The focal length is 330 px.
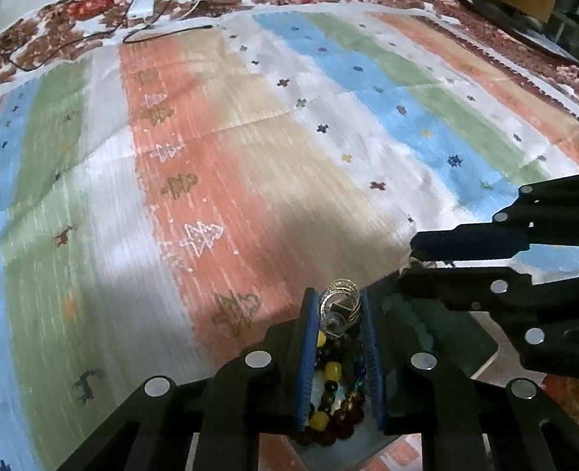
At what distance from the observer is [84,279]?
0.856 feet

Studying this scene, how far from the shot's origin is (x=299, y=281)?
0.278m

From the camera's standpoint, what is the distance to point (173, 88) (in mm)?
448

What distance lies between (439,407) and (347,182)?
30.7 cm

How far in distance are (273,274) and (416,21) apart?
906mm

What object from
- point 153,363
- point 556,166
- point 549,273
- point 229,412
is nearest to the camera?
point 229,412

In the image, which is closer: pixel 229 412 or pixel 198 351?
pixel 229 412

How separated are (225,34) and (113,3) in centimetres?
43.7

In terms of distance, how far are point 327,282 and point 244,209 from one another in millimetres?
109

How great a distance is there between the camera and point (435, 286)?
13.3cm

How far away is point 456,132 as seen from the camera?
42.8 centimetres

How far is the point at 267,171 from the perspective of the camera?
0.352m

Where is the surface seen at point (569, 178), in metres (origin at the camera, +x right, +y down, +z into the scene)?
(0.147, -0.029, 0.126)

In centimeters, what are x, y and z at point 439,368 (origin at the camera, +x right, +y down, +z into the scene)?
(3.6, 3.4, 7.0)

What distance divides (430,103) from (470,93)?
0.138 m

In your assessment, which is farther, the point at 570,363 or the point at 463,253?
the point at 463,253

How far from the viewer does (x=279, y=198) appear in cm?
33.2

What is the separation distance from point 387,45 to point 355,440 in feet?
2.328

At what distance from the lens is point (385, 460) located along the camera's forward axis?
18.4 centimetres

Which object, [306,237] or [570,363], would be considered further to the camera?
[306,237]

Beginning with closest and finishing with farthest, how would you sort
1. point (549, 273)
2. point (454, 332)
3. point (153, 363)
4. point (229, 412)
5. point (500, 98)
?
point (229, 412) < point (454, 332) < point (153, 363) < point (549, 273) < point (500, 98)

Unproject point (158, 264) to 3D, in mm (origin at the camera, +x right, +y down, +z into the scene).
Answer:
(-117, 26, 277)

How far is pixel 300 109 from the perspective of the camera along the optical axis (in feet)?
1.392
